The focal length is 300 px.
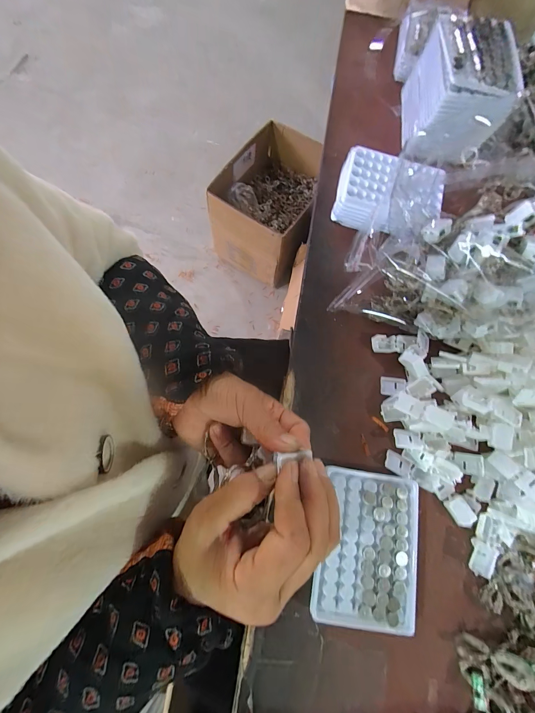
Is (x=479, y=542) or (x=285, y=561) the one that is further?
(x=479, y=542)

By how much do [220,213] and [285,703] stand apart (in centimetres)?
98.7

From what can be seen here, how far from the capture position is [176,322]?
0.876ft

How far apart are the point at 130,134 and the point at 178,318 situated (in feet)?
5.030

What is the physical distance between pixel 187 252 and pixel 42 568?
115.3 cm

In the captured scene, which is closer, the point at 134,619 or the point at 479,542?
the point at 134,619

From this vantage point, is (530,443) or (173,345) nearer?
(173,345)

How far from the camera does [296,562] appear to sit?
0.562 ft

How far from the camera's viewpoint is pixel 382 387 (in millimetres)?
340

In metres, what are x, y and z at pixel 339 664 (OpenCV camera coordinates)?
(0.066, 0.280, 0.275)

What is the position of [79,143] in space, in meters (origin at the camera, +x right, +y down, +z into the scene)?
(-0.776, -0.883, 1.229)

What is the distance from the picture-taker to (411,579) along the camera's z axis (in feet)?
0.938

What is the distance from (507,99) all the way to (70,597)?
2.046 feet

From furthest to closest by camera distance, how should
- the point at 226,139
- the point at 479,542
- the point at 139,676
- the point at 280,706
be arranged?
the point at 226,139 → the point at 479,542 → the point at 280,706 → the point at 139,676

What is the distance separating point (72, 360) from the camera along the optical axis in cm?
19.1

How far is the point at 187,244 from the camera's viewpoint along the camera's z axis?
1171 mm

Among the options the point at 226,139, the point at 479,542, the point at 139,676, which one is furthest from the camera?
the point at 226,139

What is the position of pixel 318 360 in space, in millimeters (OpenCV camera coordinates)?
(61, 5, 352)

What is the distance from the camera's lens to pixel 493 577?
0.292 meters

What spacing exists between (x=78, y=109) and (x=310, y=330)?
5.536 feet

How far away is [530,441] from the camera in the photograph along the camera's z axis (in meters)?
0.303

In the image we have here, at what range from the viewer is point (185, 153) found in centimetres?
134.7

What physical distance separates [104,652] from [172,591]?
5.5 centimetres
